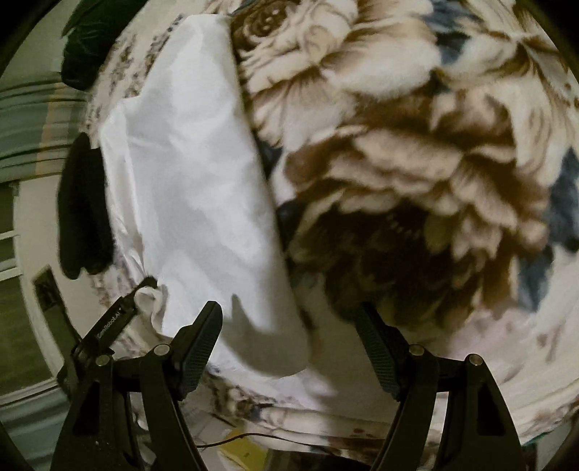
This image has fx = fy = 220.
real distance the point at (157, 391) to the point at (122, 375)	2.5 cm
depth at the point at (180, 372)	6.5 cm
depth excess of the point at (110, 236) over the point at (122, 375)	34.1 cm
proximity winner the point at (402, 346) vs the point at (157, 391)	the point at (157, 391)
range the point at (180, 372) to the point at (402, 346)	8.8 cm
